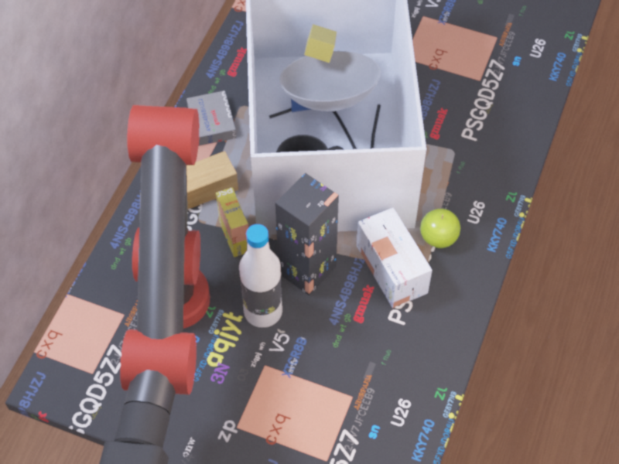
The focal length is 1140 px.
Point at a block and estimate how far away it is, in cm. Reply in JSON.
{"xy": [320, 43], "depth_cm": 188.7}
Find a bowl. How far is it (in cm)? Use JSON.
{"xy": [330, 80], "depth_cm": 194.2}
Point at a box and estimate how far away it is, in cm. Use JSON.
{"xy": [307, 233], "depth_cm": 166.2}
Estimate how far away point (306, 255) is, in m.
1.72
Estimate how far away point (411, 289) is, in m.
1.78
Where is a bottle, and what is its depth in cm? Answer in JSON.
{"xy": [260, 280], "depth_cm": 167.0}
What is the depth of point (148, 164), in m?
1.57
